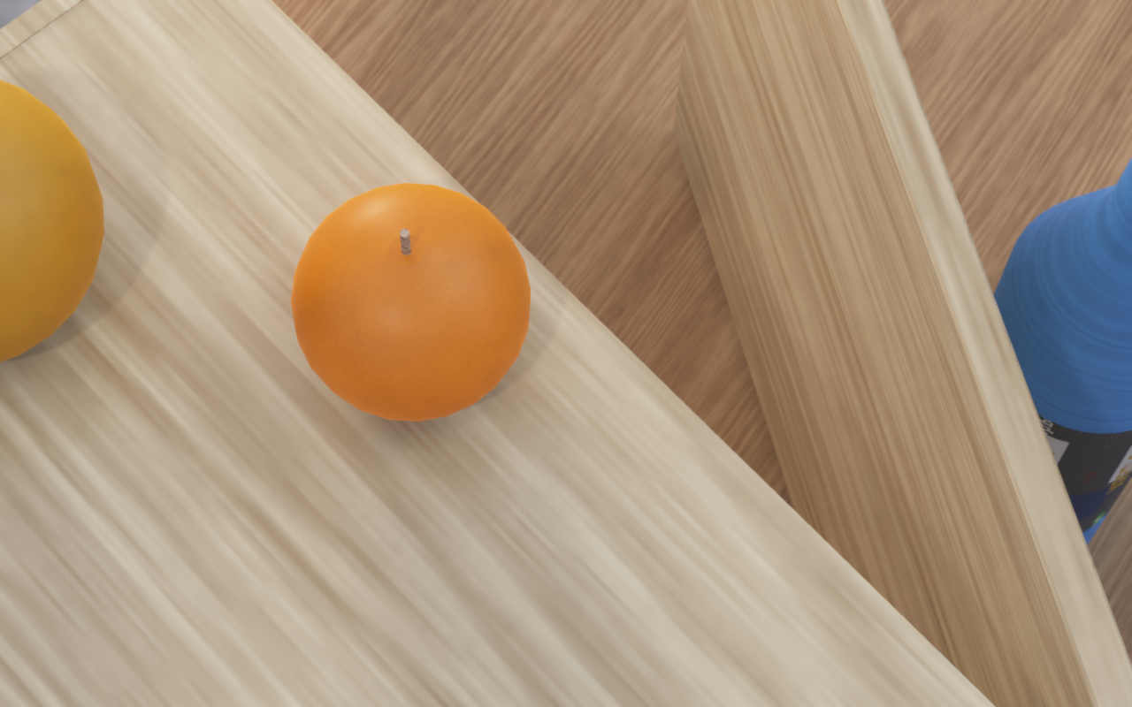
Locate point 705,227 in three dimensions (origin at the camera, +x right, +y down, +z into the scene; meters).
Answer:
(0.061, -0.055, 0.997)

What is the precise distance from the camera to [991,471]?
2.161 ft

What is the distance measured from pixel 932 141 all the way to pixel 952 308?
2.20 inches

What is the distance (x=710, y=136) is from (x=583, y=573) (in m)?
0.354

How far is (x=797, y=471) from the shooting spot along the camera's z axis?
0.922 m

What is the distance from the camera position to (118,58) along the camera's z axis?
69.4 cm

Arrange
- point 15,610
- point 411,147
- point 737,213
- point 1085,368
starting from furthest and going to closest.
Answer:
point 737,213 → point 1085,368 → point 411,147 → point 15,610

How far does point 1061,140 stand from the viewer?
102.5 centimetres

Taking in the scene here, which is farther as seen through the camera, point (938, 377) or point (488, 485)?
point (938, 377)

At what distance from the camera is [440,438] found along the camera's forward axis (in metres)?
0.643

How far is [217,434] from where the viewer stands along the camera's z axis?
0.643 m

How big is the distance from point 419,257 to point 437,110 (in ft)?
1.428

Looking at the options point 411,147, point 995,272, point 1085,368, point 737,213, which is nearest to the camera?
point 411,147

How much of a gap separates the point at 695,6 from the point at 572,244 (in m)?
0.133

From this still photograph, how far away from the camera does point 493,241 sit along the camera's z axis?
61.2 cm

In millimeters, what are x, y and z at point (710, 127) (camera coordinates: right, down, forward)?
(59, -93, 939)

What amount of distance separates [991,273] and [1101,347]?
0.788 feet

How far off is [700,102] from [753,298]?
0.086 meters

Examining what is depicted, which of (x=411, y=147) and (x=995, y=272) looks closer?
(x=411, y=147)

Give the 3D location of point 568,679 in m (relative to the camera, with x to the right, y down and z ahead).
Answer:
(0.001, 0.088, 0.615)

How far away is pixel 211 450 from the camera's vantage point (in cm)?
64.1

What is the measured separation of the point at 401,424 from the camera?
64.5 centimetres

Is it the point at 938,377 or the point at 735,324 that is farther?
the point at 735,324
